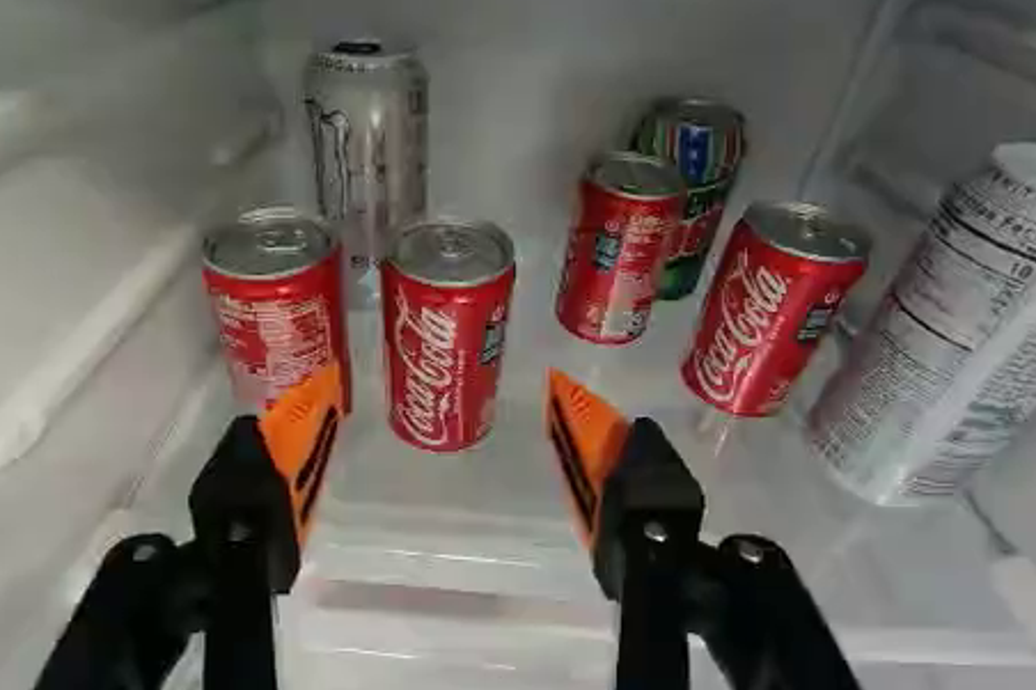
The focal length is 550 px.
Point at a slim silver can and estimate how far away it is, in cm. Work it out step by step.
Location: (367, 154)
Opposite edges: (315, 171), (425, 171)
Size in pixels = 425 − 315 = 110 px
True size ≈ 5.9 cm
Distance = focal length × true size ÷ size in pixels = 550 × 5.9 ÷ 110 = 29.5 cm
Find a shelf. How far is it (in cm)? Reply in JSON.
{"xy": [445, 546], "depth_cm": 23.3}
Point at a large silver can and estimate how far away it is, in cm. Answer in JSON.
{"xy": [986, 331], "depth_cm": 19.1}
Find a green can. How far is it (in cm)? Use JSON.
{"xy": [695, 159], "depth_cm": 30.7}
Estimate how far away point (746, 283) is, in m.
0.256
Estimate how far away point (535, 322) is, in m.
0.357
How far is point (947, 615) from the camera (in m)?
0.215
